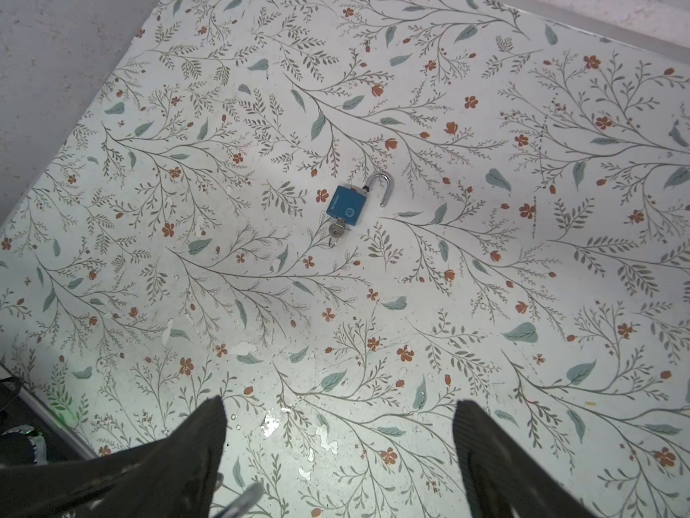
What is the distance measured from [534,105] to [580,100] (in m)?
0.05

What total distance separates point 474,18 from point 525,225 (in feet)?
0.88

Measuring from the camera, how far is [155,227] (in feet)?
1.25

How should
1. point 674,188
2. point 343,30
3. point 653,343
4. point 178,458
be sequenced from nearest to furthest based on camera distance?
point 178,458 → point 653,343 → point 674,188 → point 343,30

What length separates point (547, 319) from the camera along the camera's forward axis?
1.001ft

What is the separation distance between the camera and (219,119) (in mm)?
397

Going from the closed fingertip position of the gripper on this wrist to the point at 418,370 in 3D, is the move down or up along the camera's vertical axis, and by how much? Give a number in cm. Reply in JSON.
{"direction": "down", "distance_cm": 6.2}

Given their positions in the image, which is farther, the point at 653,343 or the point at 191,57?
the point at 191,57

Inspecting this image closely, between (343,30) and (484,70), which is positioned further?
(343,30)

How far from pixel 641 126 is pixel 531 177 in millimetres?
133

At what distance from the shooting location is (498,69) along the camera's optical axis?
1.181 ft

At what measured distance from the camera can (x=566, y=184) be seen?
12.84 inches

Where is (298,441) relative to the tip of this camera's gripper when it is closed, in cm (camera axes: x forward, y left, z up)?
(21.8, 4.7, -13.4)

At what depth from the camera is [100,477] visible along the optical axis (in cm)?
10.5

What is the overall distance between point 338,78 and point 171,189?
0.27 metres

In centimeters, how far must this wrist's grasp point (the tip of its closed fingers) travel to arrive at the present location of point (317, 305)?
24.3

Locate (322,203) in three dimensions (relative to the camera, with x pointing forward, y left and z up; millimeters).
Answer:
(358, 28, 65)

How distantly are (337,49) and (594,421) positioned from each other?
1.639 feet

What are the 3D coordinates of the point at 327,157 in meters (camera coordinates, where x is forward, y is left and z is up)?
(0.367, 0.022, 0.121)

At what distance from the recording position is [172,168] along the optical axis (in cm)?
39.2

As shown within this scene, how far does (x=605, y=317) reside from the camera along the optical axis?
0.981ft

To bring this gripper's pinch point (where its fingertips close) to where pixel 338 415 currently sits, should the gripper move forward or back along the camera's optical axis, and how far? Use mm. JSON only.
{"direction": "forward", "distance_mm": 218}

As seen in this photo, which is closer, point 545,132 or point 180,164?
point 545,132

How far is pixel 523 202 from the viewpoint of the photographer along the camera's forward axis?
328 mm

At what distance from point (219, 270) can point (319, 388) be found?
0.18 meters

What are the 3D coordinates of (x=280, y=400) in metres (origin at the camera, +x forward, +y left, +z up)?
(0.323, 0.071, -0.146)

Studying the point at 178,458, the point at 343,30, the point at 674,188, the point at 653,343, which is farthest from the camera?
the point at 343,30
